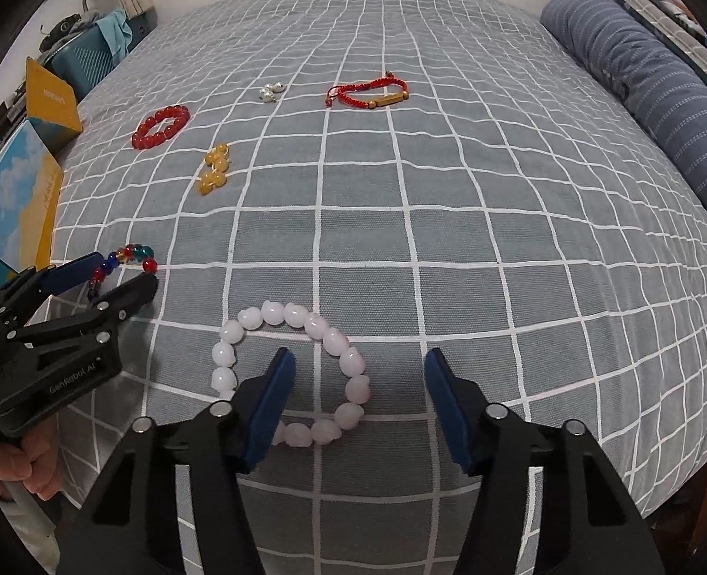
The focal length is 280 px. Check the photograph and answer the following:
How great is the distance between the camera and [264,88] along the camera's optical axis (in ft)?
0.742

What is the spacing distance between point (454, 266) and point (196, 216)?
0.523 ft

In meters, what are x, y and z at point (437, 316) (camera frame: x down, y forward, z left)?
(0.014, 0.130, -0.040)

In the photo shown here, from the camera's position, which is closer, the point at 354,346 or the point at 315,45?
the point at 354,346

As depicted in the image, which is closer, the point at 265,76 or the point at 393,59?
the point at 265,76

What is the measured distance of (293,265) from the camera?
143 millimetres

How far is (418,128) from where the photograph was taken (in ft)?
0.616

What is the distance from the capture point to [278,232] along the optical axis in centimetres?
15.1

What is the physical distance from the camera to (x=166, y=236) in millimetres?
156

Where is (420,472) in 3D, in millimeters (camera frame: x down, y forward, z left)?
(78, 98, -28)

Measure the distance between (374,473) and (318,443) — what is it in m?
0.027

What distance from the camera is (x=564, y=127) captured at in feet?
0.699

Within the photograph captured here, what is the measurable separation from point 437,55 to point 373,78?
16.5cm

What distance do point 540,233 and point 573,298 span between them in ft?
0.151

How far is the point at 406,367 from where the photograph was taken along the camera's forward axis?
0.397 ft

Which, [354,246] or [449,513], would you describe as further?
[354,246]

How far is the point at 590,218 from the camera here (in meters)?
0.156

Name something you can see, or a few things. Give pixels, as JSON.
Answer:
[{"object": "pink bracelet", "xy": [335, 342]}, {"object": "teal ribbed case", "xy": [86, 62]}, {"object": "checked pillow", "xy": [670, 28]}, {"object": "light blue cloth", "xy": [115, 30]}]
